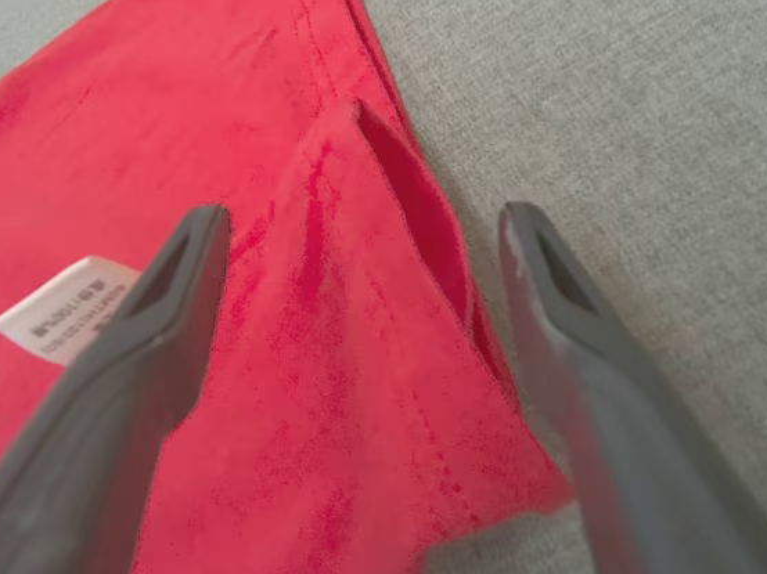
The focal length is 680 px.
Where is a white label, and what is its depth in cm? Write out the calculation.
Pixel: (67, 306)
Edges: (23, 350), (112, 262)
Apparent size = √((112 − 23)² + (350 − 262)²) = 125 px
Physical size ≈ 2.4 cm
Distance = focal length × physical size / apparent size = 680 × 2.4 / 125 = 13.1 cm
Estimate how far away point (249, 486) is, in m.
0.135
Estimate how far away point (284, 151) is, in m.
0.180
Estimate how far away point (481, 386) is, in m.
0.117
